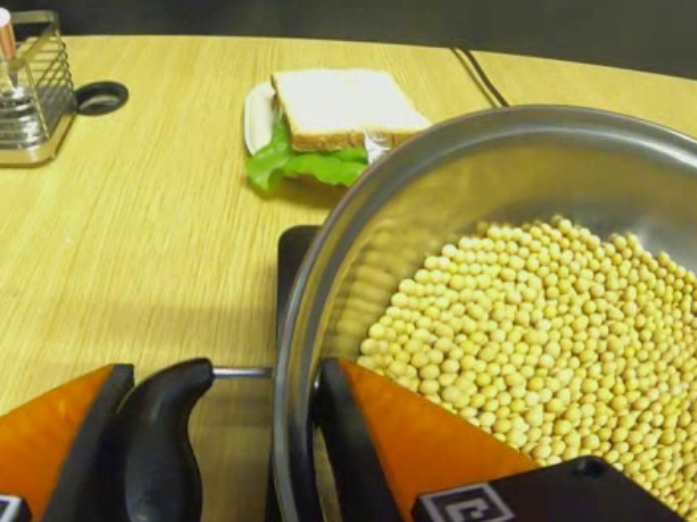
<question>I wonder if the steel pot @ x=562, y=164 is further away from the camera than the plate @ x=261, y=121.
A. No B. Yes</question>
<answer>A</answer>
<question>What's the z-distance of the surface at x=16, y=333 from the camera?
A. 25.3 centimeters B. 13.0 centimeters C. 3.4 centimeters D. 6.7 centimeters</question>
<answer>A</answer>
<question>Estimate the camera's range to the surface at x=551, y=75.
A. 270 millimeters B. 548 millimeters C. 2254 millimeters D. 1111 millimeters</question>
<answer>B</answer>
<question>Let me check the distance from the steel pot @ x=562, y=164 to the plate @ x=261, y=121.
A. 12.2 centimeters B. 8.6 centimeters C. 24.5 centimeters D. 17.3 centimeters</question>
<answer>C</answer>
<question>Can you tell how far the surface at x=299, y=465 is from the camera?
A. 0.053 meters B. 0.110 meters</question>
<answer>B</answer>
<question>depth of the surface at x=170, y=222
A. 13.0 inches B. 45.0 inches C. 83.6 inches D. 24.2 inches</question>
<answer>A</answer>
